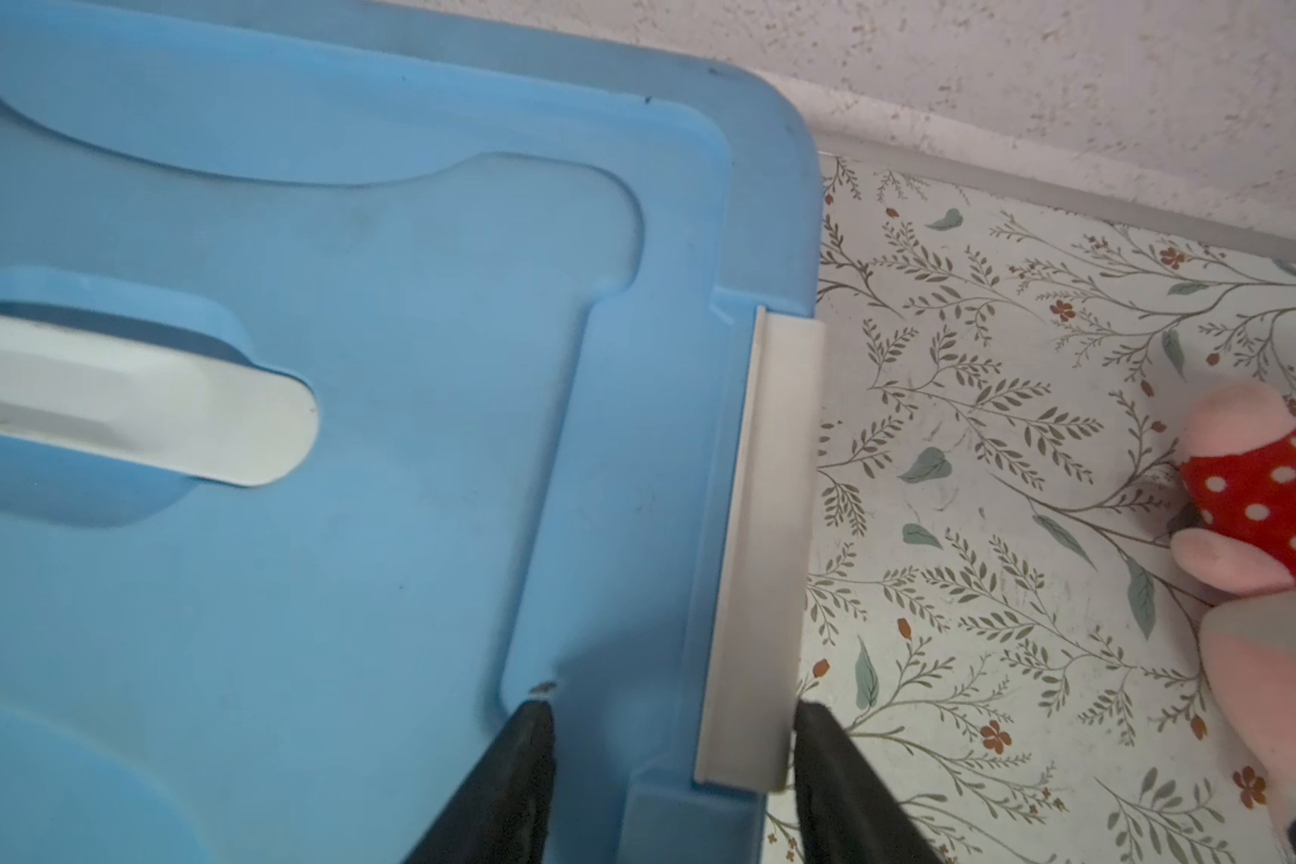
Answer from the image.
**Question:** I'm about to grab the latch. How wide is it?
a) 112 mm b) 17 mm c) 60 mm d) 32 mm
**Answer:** b

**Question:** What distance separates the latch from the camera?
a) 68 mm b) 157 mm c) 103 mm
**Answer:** c

